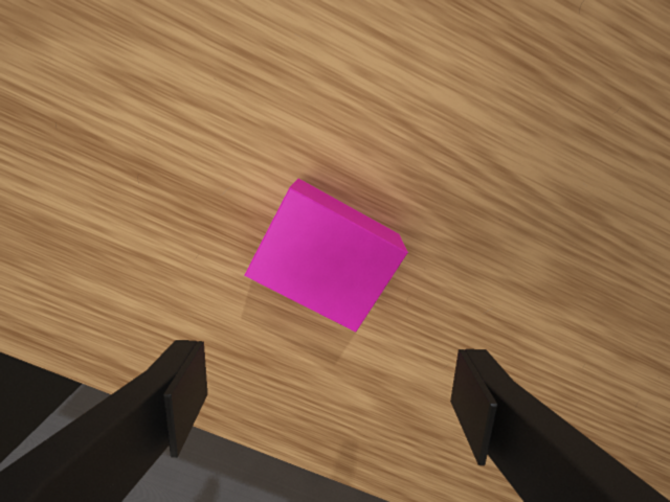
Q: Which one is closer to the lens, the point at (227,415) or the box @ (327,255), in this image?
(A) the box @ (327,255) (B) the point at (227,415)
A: A
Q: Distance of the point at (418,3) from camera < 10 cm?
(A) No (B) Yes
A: A
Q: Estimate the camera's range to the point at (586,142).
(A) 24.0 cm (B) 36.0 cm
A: A
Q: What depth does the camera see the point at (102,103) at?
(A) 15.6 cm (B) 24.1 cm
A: B
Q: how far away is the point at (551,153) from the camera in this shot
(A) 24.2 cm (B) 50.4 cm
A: A
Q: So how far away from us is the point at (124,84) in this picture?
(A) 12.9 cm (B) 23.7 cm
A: B
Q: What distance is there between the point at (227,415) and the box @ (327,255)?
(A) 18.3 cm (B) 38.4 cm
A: A
